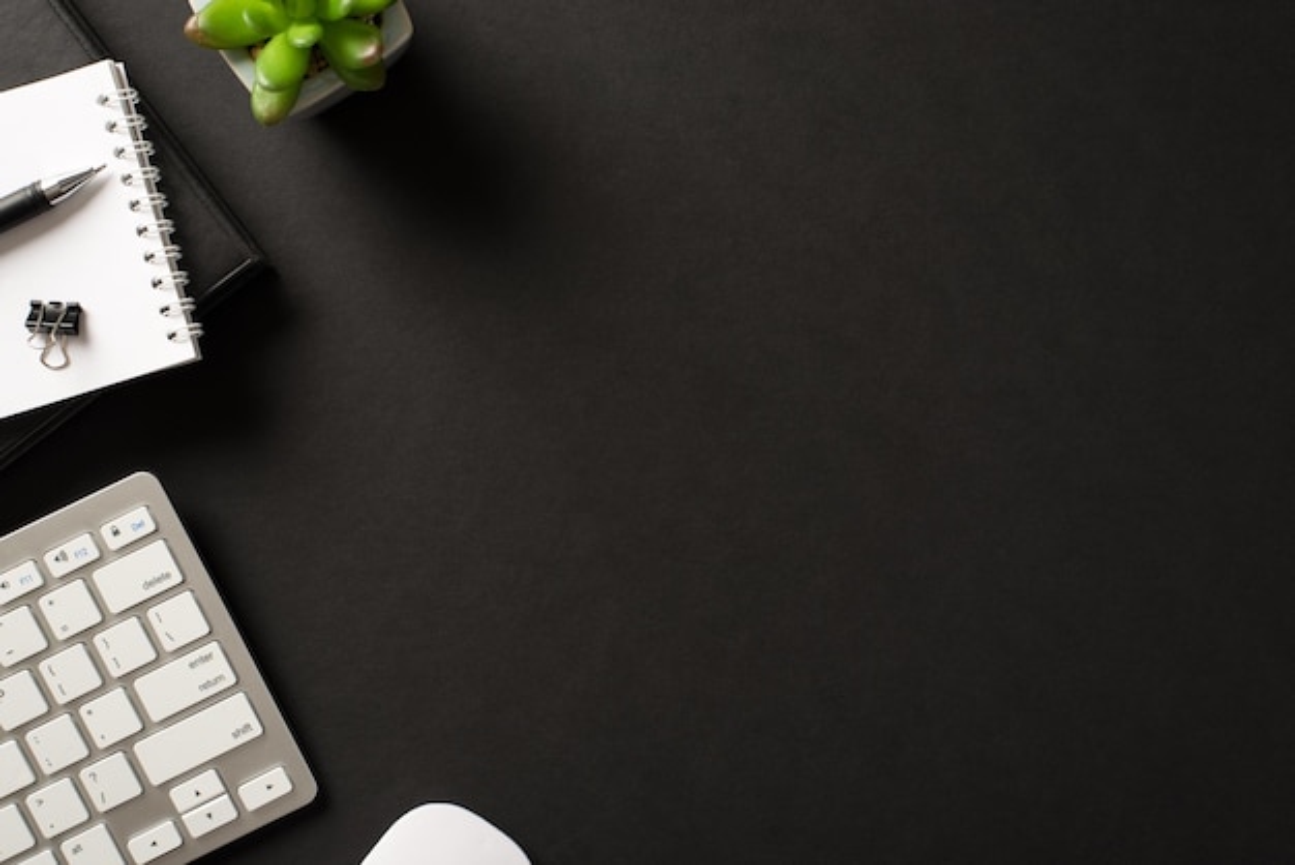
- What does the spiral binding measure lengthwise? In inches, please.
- 3.3in
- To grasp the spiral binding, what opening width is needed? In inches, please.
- 0.4in
